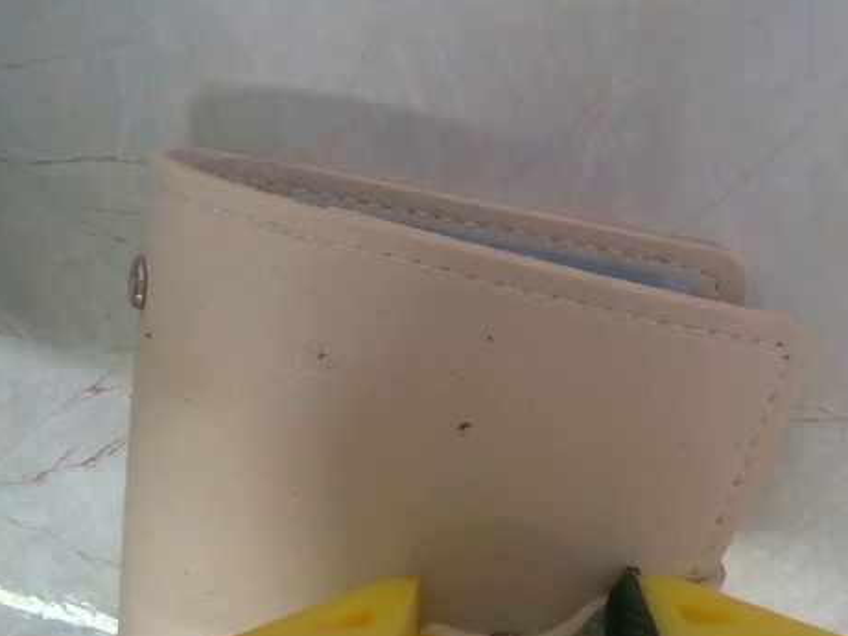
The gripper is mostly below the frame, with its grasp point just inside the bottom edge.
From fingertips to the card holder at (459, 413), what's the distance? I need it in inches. 1.2in
